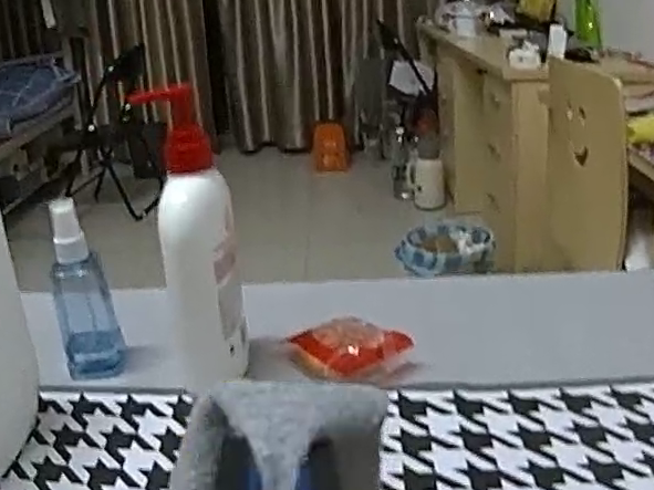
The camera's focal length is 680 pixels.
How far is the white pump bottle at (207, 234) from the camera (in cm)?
40.4
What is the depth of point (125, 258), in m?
2.640
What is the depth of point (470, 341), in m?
0.476
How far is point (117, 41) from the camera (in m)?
3.693
